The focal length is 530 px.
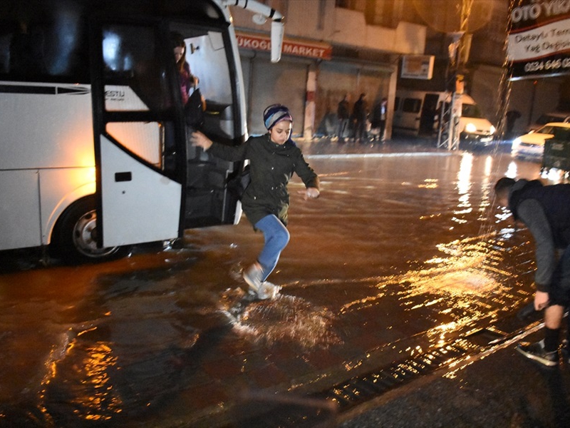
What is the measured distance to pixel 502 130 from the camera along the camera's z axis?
3336 centimetres

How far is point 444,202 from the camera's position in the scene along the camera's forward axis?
11308 millimetres

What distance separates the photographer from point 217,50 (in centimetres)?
624

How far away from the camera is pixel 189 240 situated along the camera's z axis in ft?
24.5

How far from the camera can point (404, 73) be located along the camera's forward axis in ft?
82.8

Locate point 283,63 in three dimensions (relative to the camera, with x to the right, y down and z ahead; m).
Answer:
(-0.07, -6.27, 22.05)

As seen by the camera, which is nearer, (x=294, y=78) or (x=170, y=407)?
(x=170, y=407)

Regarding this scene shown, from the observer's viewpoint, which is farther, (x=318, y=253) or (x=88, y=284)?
(x=318, y=253)

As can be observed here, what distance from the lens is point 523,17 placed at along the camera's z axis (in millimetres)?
8072

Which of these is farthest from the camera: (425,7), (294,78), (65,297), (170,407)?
(425,7)

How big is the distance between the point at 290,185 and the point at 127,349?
814 centimetres

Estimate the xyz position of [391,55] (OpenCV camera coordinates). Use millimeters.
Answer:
(5241, -7762, 26021)

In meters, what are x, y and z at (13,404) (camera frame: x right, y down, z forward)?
(-1.83, 1.28, 3.58)

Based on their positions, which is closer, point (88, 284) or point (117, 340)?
point (117, 340)

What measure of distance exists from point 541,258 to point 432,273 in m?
2.85

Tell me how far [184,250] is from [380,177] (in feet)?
27.4

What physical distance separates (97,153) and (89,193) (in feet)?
2.42

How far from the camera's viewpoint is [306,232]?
27.3ft

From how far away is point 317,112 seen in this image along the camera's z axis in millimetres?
23848

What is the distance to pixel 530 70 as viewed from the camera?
7927mm

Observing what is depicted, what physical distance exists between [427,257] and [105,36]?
16.3 feet

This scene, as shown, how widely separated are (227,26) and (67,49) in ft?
5.94

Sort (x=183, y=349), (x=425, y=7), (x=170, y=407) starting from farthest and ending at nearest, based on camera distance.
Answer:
(x=425, y=7) → (x=183, y=349) → (x=170, y=407)
